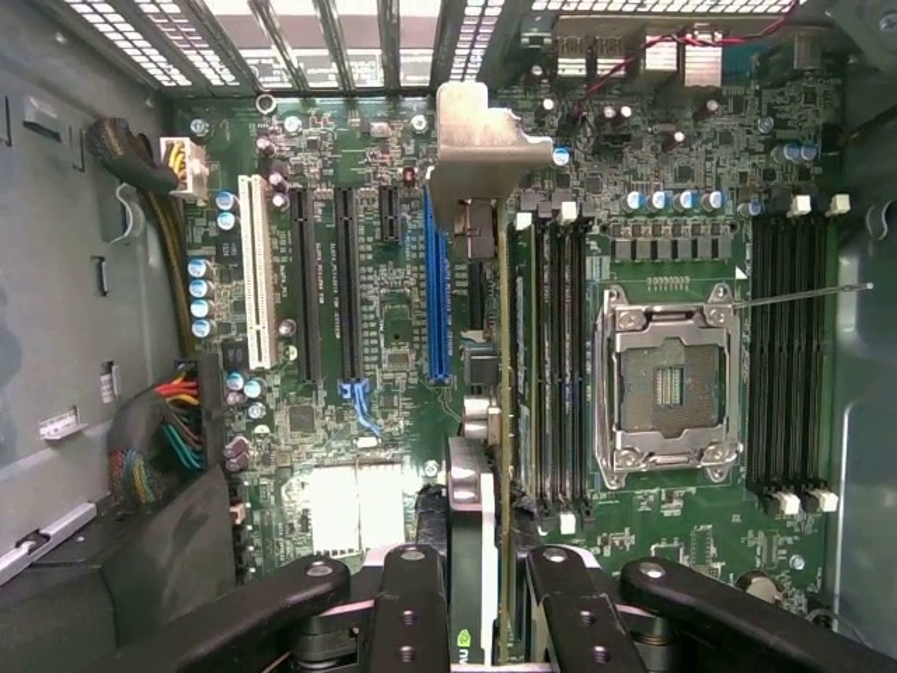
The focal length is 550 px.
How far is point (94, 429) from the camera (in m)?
0.19
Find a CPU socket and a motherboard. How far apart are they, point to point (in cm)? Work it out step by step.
CPU socket: pixel (665, 358), depth: about 27.4 cm
Motherboard: pixel (341, 307), depth: about 26.0 cm
Gap in the image plane: about 16.0 cm
Depth gap = 27.4 - 26.0 = 1.4 cm
Straight-line distance = sqrt(gap in the image plane^2 + depth gap^2) = sqrt(16.0^2 + 1.4^2) = 16.1 cm
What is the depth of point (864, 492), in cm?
27.2
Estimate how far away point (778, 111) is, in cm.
27.0
